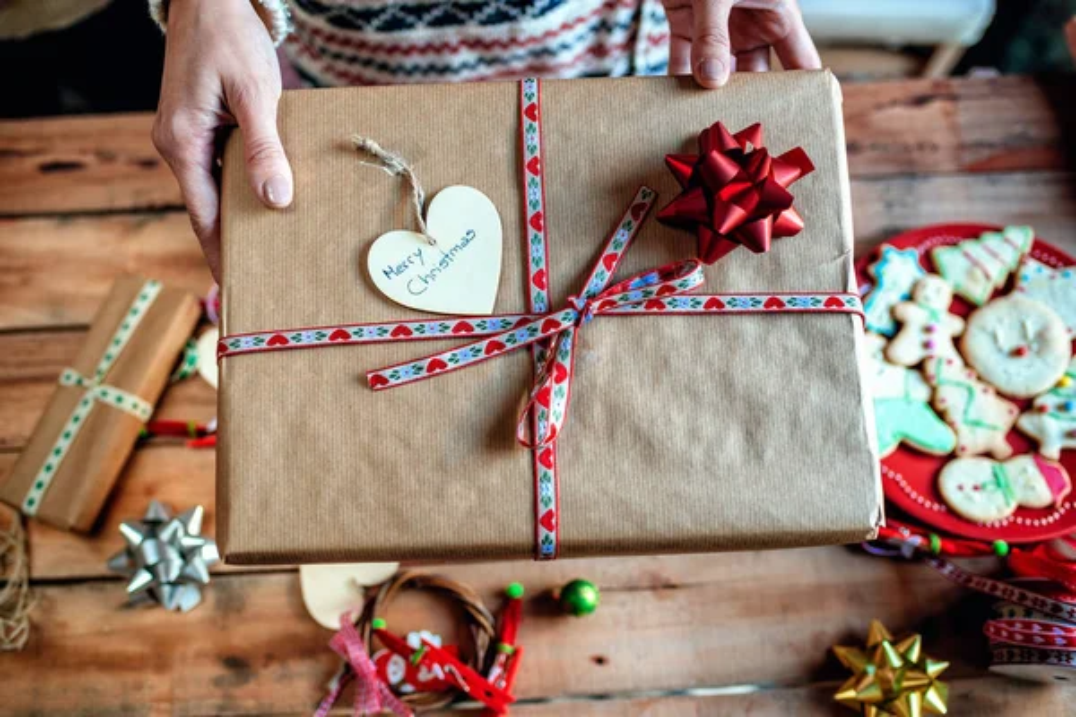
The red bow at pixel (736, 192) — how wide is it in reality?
8.1 centimetres.
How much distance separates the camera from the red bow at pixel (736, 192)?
64.5 centimetres.
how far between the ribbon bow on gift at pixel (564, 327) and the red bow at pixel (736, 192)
11.0 centimetres.
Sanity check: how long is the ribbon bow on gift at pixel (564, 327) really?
17.9 centimetres.
